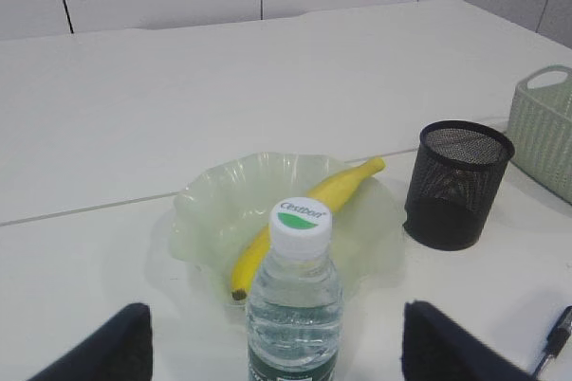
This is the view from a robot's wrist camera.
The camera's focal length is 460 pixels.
If the next step is backing off from the banana, which way, left or right in the camera image, should the gripper head? Answer: left
Suppose we store range-from-camera for the banana and the bottle @ <294, 299>. Which gets the maximum of the two ranges, the bottle @ <294, 299> or the banana? Answer: the banana
